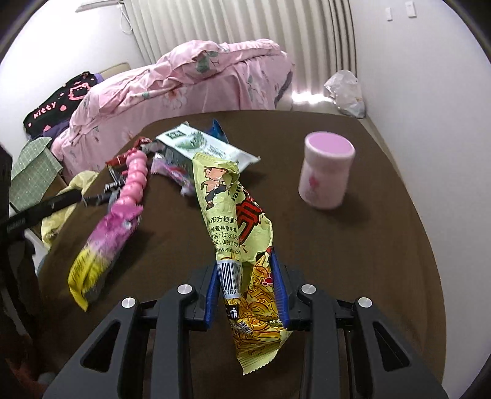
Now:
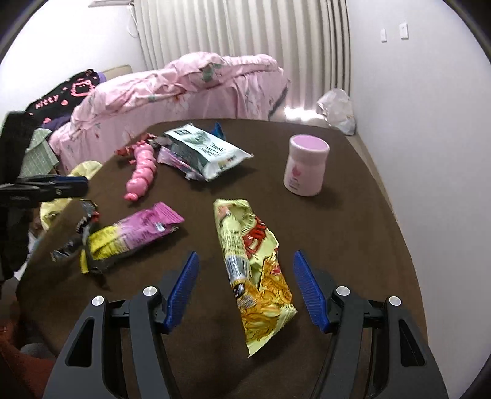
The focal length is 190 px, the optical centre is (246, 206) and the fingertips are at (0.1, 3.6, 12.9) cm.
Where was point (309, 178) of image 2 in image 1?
[330, 188]
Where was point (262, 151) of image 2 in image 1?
[270, 151]
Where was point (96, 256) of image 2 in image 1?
[87, 283]
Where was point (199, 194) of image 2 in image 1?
[197, 212]
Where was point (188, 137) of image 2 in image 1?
[181, 141]
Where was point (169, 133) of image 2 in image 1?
[161, 138]
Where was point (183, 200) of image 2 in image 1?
[179, 221]
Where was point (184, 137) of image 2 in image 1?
[177, 142]
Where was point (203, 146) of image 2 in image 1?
[199, 151]
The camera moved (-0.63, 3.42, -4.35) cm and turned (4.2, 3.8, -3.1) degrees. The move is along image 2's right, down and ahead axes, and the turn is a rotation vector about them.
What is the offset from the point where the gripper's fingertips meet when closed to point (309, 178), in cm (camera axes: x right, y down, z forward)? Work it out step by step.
In image 1: (330, 188)
Lens distortion: small
With the camera's turn undone = (330, 188) rotated by (-4.2, -3.8, 3.1) degrees = (316, 206)
Parallax in y = 206 - 178 = 28 px
Pixels from centre = 206 - 206 = 0 px
Depth = (focal length · move down - pixels from centre · move ahead) / parallax = (190 · 3.42 - 0 · (-4.35)) / 28 = (649.8 - 0) / 28 = 649.8 / 28 = 23.2 cm
Right of the camera ≈ 8.1 cm
Down from the camera ≈ -3.6 cm
From the fingertips = (right, down, depth) - fingertips = (8.1, -3.6, 23.2) - (0.1, 3.6, 12.9) = (8.0, -7.2, 10.3) cm
Between the fingers? no
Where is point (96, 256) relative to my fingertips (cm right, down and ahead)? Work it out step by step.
In image 1: (87, 283)
Lens distortion: too large to triangulate
Depth by eye ≈ 14.3 cm
Right of the camera ≈ -15.2 cm
Down from the camera ≈ 5.1 cm
From the fingertips = (right, down, depth) - fingertips = (-15.2, 5.1, 14.3) - (0.1, 3.6, 12.9) = (-15.3, 1.5, 1.4) cm
Between the fingers? no
